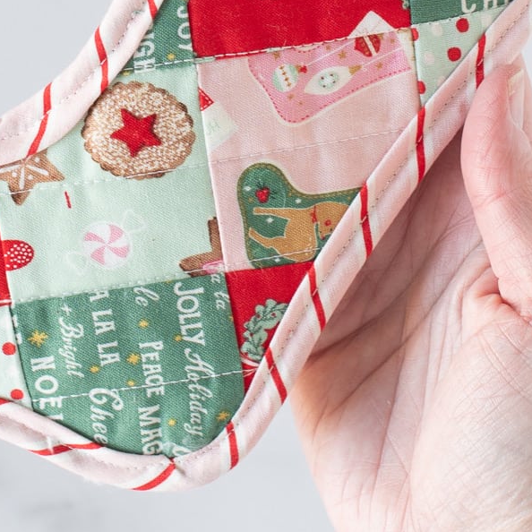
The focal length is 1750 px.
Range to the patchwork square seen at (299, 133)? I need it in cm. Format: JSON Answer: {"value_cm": 42.7}
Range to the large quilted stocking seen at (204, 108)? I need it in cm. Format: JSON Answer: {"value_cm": 42.7}
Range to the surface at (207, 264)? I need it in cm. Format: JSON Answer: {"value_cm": 43.1}
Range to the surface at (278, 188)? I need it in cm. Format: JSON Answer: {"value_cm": 42.8}
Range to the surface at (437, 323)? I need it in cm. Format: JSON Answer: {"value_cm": 46.0}
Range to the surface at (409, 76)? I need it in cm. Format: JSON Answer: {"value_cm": 42.5}
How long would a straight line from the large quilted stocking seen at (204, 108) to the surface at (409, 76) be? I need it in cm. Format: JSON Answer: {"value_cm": 5.0}
